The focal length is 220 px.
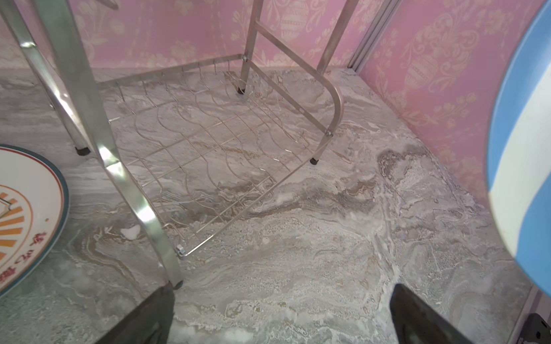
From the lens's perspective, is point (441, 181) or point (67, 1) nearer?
point (67, 1)

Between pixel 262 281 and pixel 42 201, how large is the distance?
28.2 cm

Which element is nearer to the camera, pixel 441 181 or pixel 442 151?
pixel 441 181

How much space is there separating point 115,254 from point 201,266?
100 millimetres

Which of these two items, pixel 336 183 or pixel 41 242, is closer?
pixel 41 242

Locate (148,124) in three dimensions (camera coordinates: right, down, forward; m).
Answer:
(-0.220, -0.077, 0.395)

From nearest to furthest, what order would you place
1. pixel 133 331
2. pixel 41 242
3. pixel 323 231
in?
1. pixel 133 331
2. pixel 41 242
3. pixel 323 231

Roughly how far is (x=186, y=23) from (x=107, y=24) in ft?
0.453

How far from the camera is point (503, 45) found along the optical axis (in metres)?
0.507

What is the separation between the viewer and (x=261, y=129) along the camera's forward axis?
47.2cm

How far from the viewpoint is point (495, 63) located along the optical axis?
0.526 metres

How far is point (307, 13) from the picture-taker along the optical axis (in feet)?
1.923

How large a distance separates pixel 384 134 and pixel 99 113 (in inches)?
24.60

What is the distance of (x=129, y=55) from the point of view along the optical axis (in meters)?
0.465

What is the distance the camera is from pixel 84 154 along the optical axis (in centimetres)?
33.0

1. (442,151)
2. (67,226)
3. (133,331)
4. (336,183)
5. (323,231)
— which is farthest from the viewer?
(442,151)

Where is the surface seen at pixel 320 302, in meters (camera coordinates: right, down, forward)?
(0.063, 0.170, 0.311)

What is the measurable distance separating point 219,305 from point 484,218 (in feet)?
2.070

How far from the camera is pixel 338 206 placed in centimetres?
41.8

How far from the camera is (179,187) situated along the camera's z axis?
34.6 centimetres

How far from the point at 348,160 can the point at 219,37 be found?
15.74 inches

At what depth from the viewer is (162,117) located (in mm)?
412

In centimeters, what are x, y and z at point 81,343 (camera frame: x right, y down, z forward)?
(-18.9, 15.7, 22.5)
